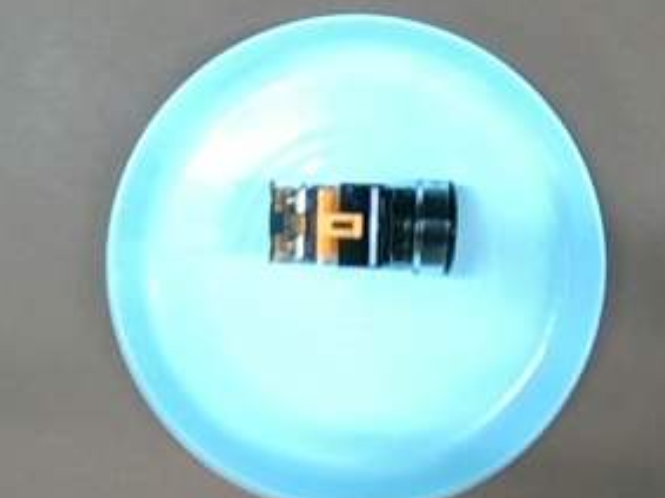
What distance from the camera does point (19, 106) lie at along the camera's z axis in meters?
0.363

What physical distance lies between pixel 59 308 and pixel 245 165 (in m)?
0.095

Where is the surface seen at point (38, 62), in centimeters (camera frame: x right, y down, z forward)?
(-11.1, -7.0, 36.2)

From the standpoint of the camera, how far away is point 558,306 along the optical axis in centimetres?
34.3

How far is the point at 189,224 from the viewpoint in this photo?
0.351 metres

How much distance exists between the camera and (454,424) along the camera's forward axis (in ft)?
1.151

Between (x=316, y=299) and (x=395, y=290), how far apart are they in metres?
0.031

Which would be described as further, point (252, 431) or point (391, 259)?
point (252, 431)

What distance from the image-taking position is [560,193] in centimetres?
33.9

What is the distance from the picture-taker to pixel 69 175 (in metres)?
0.364

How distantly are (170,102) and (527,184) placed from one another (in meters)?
0.134

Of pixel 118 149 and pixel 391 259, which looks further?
pixel 118 149

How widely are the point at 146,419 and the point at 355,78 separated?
0.516 ft

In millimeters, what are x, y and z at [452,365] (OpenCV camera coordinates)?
(47, 45, 350)

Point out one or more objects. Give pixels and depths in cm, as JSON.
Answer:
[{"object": "plate", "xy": [330, 428], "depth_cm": 35.5}, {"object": "switch", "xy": [363, 229], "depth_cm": 32.1}]

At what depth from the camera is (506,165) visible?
13.48 inches

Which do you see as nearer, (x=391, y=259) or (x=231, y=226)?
(x=391, y=259)

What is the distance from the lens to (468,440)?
1.146 feet
